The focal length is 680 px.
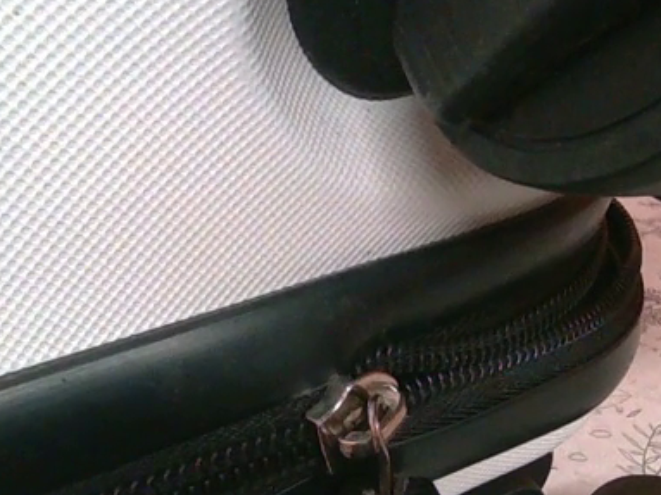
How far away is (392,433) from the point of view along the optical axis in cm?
9.0

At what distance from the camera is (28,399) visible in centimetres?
7.1

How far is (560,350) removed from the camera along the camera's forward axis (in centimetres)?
10.6

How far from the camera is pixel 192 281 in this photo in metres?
0.080

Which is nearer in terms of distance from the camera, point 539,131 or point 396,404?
point 539,131

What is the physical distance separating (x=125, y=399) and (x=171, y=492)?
0.012m

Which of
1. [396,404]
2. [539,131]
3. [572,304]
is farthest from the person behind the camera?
[572,304]

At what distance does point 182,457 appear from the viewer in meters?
0.080

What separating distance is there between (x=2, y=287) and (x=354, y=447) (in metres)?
0.045

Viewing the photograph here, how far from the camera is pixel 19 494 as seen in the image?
0.072 meters

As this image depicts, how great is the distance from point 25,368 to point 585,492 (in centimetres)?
19.3

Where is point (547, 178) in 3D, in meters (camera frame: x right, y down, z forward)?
(0.022, -0.007, 0.067)

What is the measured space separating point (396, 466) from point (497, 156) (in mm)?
47

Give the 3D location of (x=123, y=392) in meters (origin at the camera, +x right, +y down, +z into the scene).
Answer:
(-0.023, 0.016, 0.076)

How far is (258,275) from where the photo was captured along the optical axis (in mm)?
85

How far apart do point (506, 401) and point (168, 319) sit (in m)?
0.053

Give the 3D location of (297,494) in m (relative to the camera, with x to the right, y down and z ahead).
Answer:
(-0.004, 0.031, 0.084)

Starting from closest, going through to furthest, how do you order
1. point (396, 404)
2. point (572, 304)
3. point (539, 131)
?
point (539, 131)
point (396, 404)
point (572, 304)

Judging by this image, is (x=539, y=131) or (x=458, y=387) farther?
(x=458, y=387)

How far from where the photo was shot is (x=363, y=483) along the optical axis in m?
0.087

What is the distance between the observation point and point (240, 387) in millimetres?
83

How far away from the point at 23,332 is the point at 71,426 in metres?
0.012

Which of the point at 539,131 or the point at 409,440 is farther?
the point at 409,440
